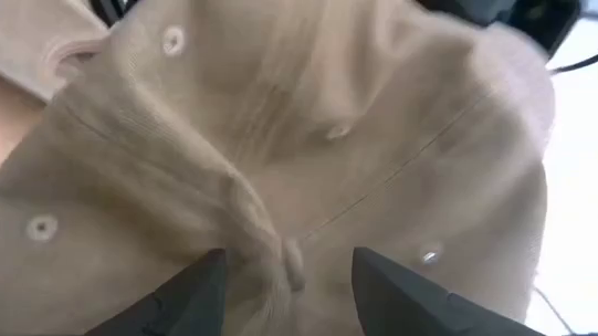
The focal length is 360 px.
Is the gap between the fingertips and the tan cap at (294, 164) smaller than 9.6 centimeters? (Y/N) Y.
